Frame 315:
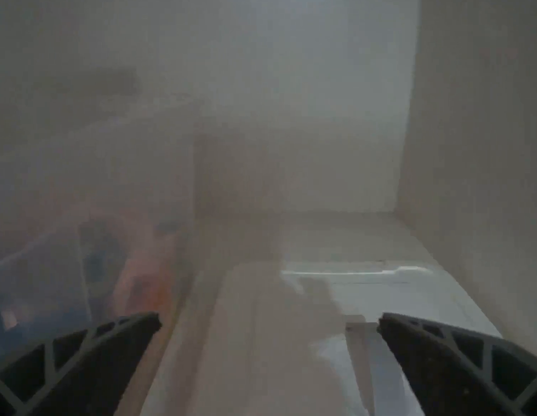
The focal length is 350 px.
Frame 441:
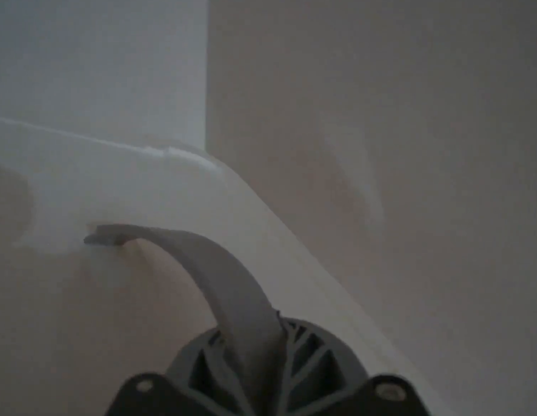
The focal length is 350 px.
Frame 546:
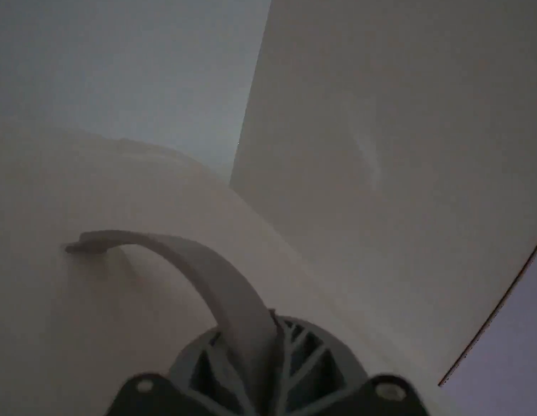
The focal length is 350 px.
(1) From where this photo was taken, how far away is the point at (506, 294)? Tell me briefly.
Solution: Maybe 16.1 in.
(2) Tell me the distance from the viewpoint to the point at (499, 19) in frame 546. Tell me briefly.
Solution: 14.1 in or so.
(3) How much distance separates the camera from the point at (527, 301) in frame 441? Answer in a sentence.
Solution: It's 9.0 in away.
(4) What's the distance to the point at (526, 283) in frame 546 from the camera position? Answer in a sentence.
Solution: I'd say 15.3 in.
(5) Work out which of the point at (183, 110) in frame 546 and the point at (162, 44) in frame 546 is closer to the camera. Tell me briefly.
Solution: The point at (162, 44) in frame 546.
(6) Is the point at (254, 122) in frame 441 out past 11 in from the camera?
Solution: Yep
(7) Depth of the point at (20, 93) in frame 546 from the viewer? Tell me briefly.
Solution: 15.2 in or so.
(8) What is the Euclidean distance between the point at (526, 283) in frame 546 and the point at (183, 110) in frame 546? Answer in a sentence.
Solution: It's about 21.8 in.
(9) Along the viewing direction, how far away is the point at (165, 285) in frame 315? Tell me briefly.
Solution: About 13.4 in.
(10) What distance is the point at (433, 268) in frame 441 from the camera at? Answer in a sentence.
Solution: It's roughly 11.2 in from the lens.
